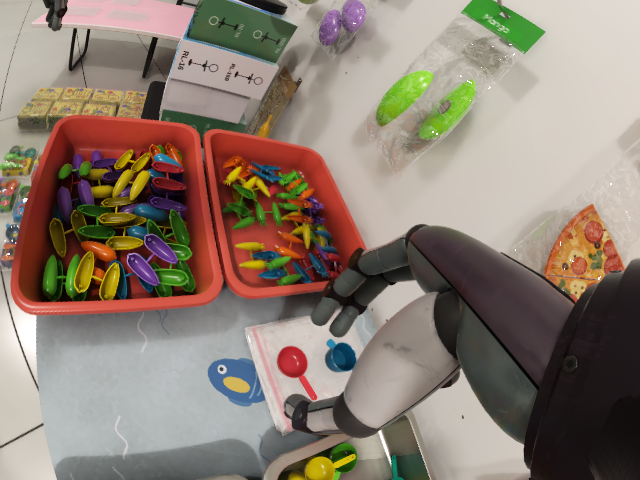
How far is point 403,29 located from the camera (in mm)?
400

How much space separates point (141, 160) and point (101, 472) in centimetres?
40.1

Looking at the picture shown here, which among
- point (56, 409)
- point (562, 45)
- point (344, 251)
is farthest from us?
point (344, 251)

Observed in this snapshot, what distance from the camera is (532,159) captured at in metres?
0.259

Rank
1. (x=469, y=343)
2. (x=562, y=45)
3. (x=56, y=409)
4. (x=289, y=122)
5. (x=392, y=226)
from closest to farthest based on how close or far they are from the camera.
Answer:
(x=469, y=343) < (x=56, y=409) < (x=562, y=45) < (x=392, y=226) < (x=289, y=122)

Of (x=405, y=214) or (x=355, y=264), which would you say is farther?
(x=405, y=214)

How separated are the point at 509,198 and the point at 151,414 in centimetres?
46.4

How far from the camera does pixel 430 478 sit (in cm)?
25.9

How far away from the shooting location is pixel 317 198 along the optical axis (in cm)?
52.5

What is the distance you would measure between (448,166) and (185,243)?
1.197 feet

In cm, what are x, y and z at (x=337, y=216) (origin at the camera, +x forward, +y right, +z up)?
(48.8, 3.0, 4.1)

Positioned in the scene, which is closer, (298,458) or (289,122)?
(298,458)

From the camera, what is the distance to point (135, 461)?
16.9 centimetres

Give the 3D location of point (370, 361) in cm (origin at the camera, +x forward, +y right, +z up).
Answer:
(8.5, 1.6, -4.0)

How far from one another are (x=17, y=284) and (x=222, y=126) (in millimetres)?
575

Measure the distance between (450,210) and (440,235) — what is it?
0.936 feet

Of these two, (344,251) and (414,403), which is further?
(344,251)

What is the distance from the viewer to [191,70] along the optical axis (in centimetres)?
46.0

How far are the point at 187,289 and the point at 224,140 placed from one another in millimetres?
258

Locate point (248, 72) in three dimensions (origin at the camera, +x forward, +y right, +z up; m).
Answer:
(0.510, -0.151, 0.354)

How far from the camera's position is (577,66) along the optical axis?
189 millimetres

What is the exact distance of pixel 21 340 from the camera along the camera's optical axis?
0.968ft

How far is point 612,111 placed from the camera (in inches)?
6.54
